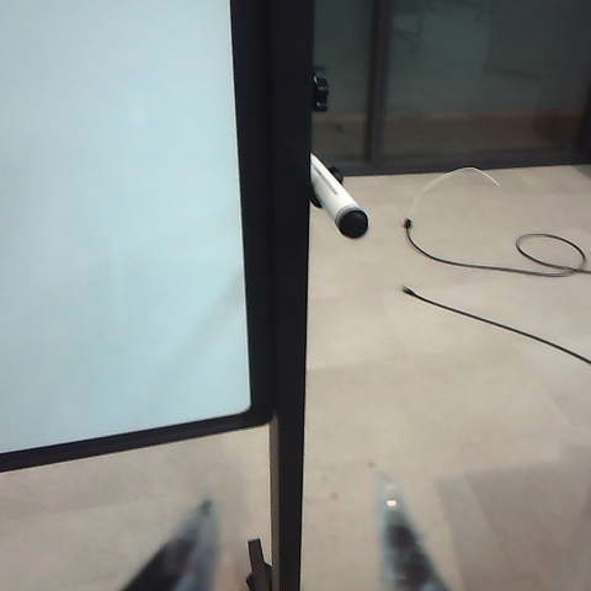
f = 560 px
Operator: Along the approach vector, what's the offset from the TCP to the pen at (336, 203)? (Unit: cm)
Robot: 19.4 centimetres
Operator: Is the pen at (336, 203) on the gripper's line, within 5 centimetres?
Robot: yep
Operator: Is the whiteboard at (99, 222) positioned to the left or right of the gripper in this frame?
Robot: left
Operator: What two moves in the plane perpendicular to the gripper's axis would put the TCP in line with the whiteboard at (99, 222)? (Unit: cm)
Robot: 12.5 centimetres to the left, then 3.8 centimetres down
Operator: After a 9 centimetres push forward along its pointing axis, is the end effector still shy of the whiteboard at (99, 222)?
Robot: yep
